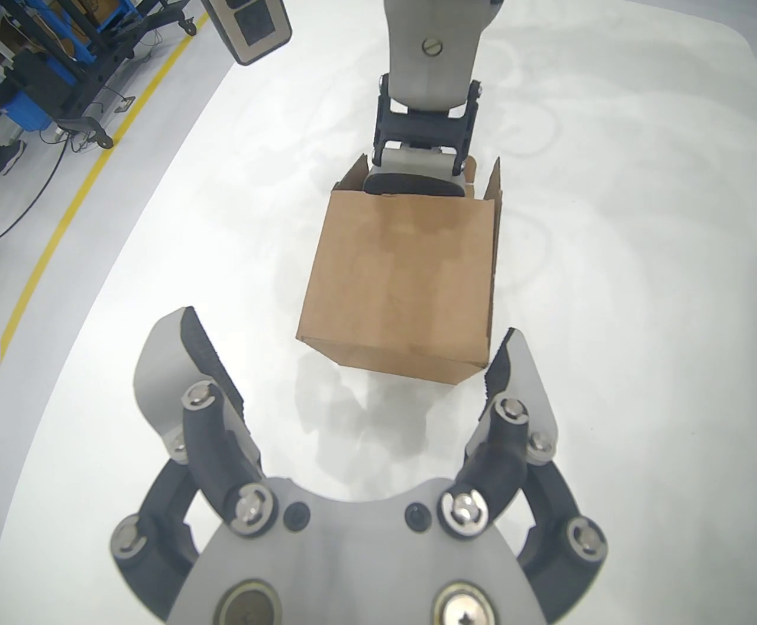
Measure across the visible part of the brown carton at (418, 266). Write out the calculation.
True size ≈ 8.2 cm
Opposite edges: (315, 258), (494, 273)
Size in the image = √((494 − 315)² + (273 − 258)²) = 180 px
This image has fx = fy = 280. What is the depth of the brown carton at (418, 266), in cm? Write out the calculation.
Distance from the camera = focal length × true size / size in the image = 280 × 8.2 / 180 = 12.8 cm
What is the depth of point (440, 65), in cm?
11.8
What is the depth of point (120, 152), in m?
1.393
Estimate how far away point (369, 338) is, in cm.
12.3
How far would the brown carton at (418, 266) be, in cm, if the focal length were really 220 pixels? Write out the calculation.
Distance from the camera = focal length × true size / size in the image = 220 × 8.2 / 180 = 10.0 cm
